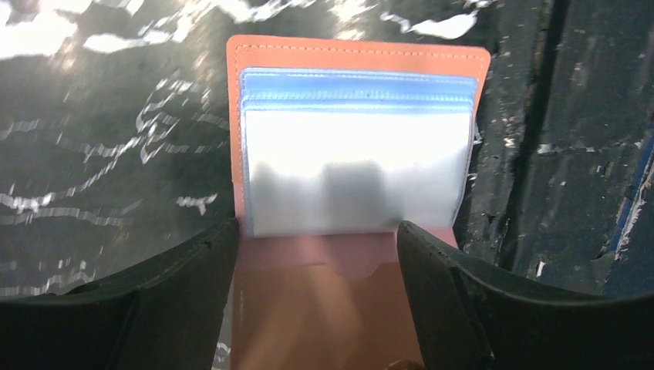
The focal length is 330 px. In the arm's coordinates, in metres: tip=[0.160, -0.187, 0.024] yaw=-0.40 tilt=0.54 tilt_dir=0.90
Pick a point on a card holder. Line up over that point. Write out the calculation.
Card holder: pixel (357, 135)
Where the gripper would land: (315, 227)
Offset right in the picture: about 0.019 m
Offset up in the picture: about 0.040 m
Picture right, in the arm's axes = (cos(yaw), sin(yaw)) = (cos(-0.40), sin(-0.40)) = (0.921, -0.389)
Picture up, in the arm's axes = (-sin(yaw), cos(yaw)) = (0.389, 0.921)
Move = offset right * picture right + offset up * picture up = 0.019 * (0.921, -0.389) + 0.040 * (0.389, 0.921) = (0.033, 0.029) m
Target = tip + move = (0.160, -0.187) + (0.033, 0.029) = (0.193, -0.158) m
Distance to move = sqrt(0.033^2 + 0.029^2) = 0.044 m
Lined up to begin with (within 0.02 m)? 0.044 >= 0.02, so no
